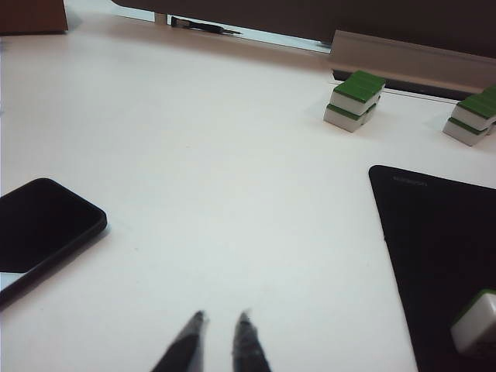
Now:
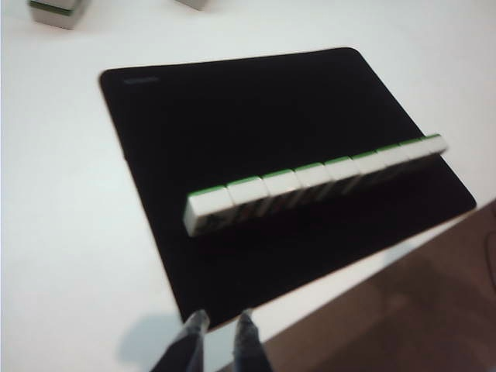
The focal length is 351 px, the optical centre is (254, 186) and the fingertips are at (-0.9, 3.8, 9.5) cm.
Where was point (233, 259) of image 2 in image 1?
out of view
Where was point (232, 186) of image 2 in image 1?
out of view
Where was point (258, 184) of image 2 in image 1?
out of view
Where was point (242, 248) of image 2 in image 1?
out of view
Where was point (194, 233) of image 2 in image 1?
[468, 349]
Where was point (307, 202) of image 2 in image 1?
out of view
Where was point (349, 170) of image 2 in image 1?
out of view
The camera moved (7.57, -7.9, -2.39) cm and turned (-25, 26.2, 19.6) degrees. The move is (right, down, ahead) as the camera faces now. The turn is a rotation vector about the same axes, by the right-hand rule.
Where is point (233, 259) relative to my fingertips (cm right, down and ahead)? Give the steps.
In image 1: out of view, so can't triangulate
Estimated depth ≈ 30.2 cm
Right of the camera = (x − centre x) × depth ÷ focal length = (233 − 254) × 30.2 ÷ 351 = -1.8 cm
Down from the camera = (y − centre y) × depth ÷ focal length = (259 − 186) × 30.2 ÷ 351 = 6.3 cm
Offset = (right, down, depth) − fingertips = (-1.8, 6.3, 30.2) − (-0.9, 3.8, 9.5) = (-0.9, 2.5, 20.7) cm
Between the fingers? no
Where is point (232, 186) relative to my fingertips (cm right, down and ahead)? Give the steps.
In image 1: out of view, so can't triangulate
Estimated depth ≈ 28.8 cm
Right of the camera = (x − centre x) × depth ÷ focal length = (232 − 254) × 28.8 ÷ 351 = -1.8 cm
Down from the camera = (y − centre y) × depth ÷ focal length = (186 − 186) × 28.8 ÷ 351 = 0.0 cm
Offset = (right, down, depth) − fingertips = (-1.8, 0.0, 28.8) − (-0.9, 3.8, 9.5) = (-0.9, -3.8, 19.3) cm
Between the fingers? no
